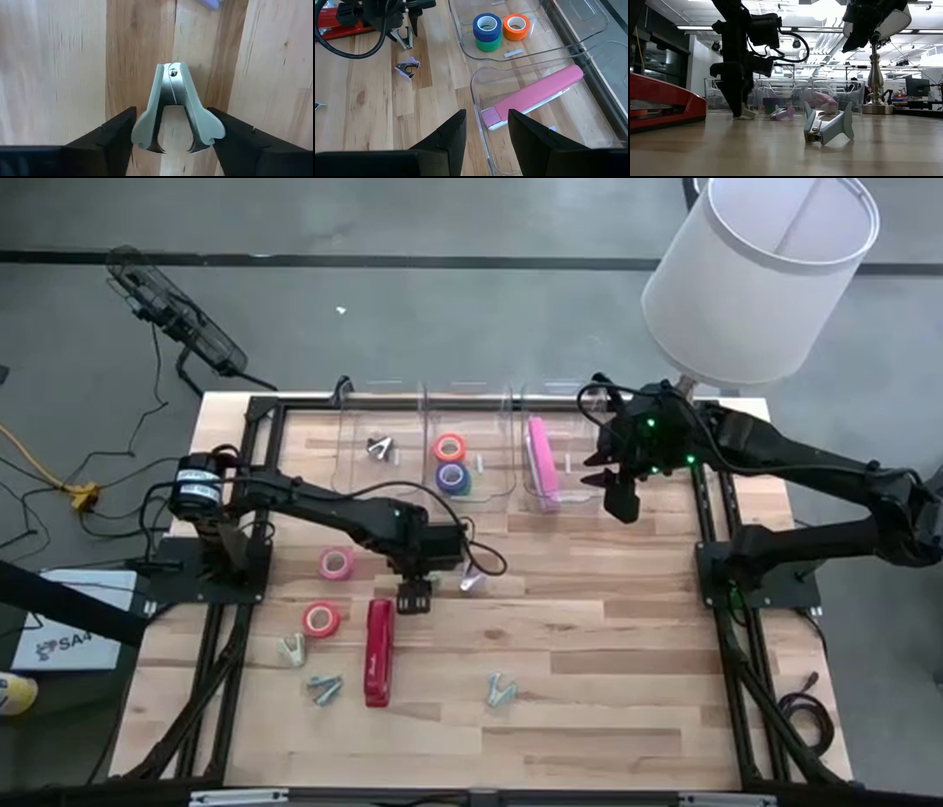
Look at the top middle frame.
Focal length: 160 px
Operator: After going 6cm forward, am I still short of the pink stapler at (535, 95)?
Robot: Yes
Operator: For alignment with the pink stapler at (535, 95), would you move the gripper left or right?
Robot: right
